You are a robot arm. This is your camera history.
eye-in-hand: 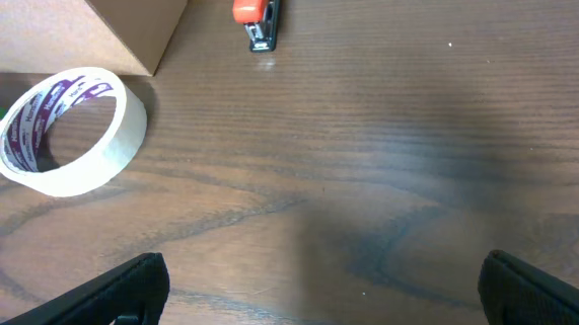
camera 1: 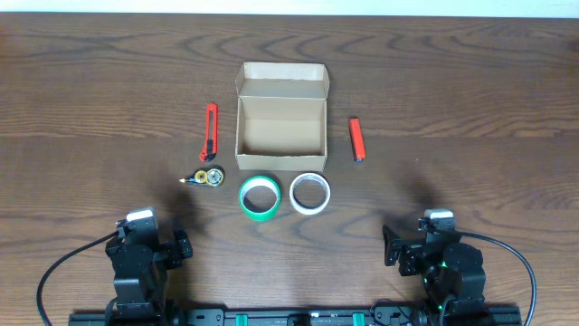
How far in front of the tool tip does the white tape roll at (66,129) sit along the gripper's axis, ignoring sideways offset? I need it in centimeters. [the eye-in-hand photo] 15.5cm
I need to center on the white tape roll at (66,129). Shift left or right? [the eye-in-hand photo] left
